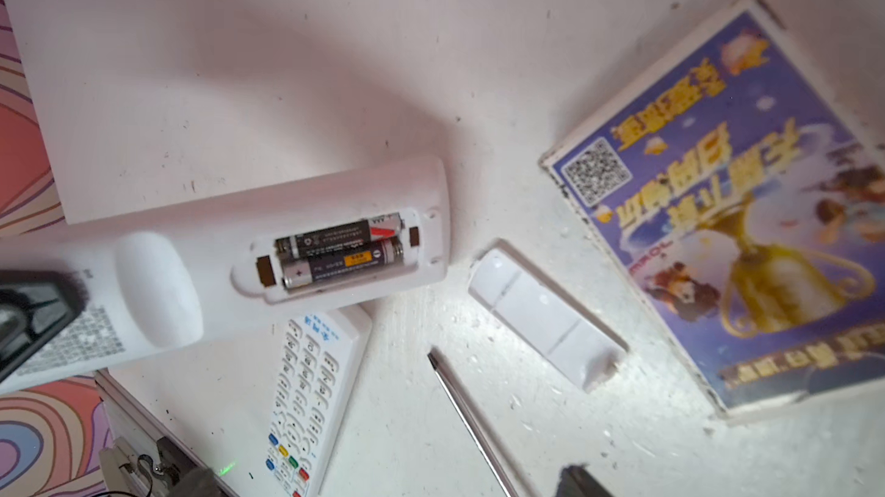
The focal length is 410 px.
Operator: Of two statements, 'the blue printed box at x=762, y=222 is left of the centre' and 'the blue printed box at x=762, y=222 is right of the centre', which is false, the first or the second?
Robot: The first
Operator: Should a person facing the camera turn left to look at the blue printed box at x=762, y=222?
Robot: Yes
